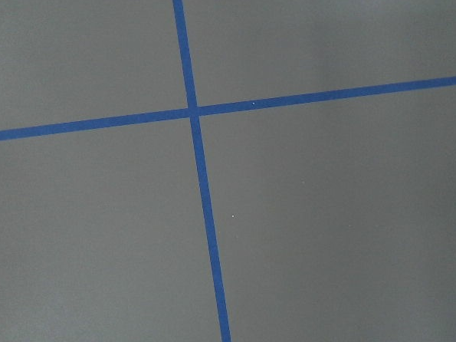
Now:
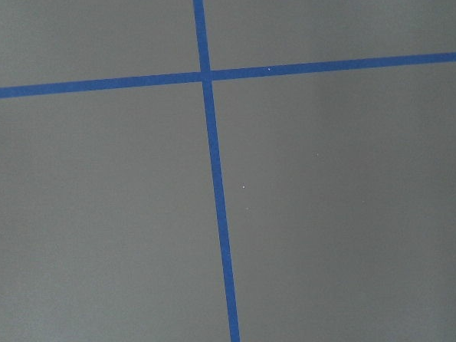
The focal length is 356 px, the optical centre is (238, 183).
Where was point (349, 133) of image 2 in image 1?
[333, 161]
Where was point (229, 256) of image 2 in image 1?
[221, 283]
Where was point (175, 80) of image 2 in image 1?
[164, 117]
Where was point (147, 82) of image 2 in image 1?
[137, 120]
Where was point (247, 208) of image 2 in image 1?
[238, 237]
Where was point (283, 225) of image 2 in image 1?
[272, 251]
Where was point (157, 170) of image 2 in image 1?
[149, 203]
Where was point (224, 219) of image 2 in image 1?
[215, 248]
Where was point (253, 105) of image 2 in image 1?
[239, 137]
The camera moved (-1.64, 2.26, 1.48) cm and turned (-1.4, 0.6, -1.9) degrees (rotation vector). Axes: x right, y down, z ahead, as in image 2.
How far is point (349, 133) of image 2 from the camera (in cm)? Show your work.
Match in image 1: (333, 161)
Lens distortion: small
Corrected for the turn = (333, 161) rotated by (1.4, -0.6, 1.9) degrees = (330, 155)
Shift in y = 155 - 133 = 22 px
Pixels from centre = 155 - 183 = -28 px
Depth = (focal length × move down - pixels from centre × move ahead) / shift = (356 × 2.26 - (-28) × 1.48) / 22 = (804.56 - (-41.44)) / 22 = 846 / 22 = 38.5 cm
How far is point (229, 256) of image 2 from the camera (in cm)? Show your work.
Match in image 1: (221, 283)
Lens distortion: small
Corrected for the turn = (221, 283) rotated by (1.4, -0.6, 1.9) degrees = (214, 273)
Shift in y = 273 - 256 = 17 px
Pixels from centre = 273 - 183 = 90 px
Depth = (focal length × move down - pixels from centre × move ahead) / shift = (356 × 2.26 - 90 × 1.48) / 17 = (804.56 - 133.2) / 17 = 671.36 / 17 = 39.5 cm
